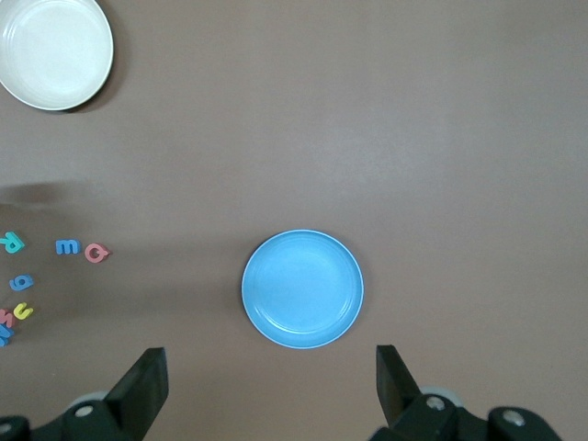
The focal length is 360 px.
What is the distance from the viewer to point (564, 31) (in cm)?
55.6

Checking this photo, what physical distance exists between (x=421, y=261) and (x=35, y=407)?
0.721m

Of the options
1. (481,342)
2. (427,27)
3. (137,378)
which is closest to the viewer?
(137,378)

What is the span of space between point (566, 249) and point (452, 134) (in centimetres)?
27.1

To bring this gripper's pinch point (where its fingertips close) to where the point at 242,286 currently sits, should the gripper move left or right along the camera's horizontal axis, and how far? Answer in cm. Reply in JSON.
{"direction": "left", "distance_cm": 7.6}

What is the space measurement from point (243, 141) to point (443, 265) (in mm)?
388

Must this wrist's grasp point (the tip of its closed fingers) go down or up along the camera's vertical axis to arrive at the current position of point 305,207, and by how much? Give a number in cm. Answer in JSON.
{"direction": "up", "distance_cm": 8.4}

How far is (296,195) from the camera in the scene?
1.922 feet

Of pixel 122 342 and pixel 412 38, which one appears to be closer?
pixel 412 38

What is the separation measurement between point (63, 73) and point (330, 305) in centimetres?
57.7

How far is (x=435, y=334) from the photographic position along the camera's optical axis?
1.968ft

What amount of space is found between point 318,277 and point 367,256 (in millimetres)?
90

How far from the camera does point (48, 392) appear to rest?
622 mm

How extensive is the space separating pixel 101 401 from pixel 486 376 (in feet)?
2.167

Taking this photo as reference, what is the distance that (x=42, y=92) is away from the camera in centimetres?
57.2

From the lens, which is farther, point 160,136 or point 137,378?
point 160,136

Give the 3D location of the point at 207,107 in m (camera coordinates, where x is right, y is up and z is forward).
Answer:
(-0.144, 0.187, 0.577)

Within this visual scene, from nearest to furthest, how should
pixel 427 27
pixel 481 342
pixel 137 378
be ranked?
pixel 137 378 → pixel 427 27 → pixel 481 342

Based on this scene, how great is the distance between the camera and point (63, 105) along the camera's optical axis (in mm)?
566

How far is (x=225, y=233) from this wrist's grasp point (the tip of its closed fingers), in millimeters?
444

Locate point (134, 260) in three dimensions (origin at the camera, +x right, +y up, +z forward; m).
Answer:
(-0.273, -0.065, 0.600)

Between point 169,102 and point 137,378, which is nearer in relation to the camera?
point 137,378

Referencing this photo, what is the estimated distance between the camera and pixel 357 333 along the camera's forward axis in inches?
23.71

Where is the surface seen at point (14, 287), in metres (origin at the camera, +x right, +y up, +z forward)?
(-0.481, -0.111, 0.601)

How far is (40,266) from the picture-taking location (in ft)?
1.979

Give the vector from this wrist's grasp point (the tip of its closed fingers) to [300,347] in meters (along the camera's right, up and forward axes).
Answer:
(0.019, -0.146, 0.417)

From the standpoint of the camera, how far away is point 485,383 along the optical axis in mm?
605
